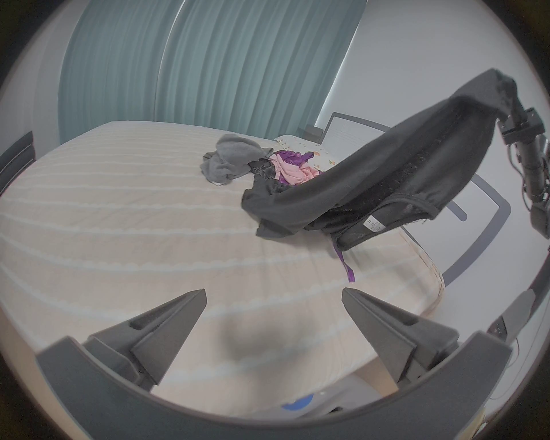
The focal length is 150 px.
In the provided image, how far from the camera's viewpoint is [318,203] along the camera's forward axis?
0.754 feet

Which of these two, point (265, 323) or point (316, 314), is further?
point (316, 314)

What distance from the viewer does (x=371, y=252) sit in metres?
0.396

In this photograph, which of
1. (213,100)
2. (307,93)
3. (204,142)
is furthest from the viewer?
(307,93)

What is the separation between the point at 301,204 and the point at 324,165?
2.203 feet

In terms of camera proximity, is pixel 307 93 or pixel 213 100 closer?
pixel 213 100

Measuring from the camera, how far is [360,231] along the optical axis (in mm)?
238

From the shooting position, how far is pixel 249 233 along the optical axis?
31.0 centimetres

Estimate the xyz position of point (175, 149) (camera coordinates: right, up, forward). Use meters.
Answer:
(-0.418, 0.299, 0.521)

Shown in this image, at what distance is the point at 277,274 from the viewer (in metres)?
0.256

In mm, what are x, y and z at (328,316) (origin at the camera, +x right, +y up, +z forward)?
(92, -164, 216)

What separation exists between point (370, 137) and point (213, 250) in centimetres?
113.2

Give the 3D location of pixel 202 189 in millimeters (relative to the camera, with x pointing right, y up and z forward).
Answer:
(-194, 83, 373)

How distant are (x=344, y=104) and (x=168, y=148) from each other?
142.0 centimetres

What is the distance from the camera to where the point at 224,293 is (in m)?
0.201

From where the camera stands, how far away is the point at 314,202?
236mm

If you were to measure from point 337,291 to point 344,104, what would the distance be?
1.510m

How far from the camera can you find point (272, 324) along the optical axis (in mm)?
186

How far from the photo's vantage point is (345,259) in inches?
13.27

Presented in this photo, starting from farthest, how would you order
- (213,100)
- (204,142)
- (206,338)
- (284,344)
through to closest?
1. (213,100)
2. (204,142)
3. (284,344)
4. (206,338)

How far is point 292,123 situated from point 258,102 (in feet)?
1.494

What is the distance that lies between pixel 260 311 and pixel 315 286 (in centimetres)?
11.6

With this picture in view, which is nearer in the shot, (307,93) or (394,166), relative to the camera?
(394,166)
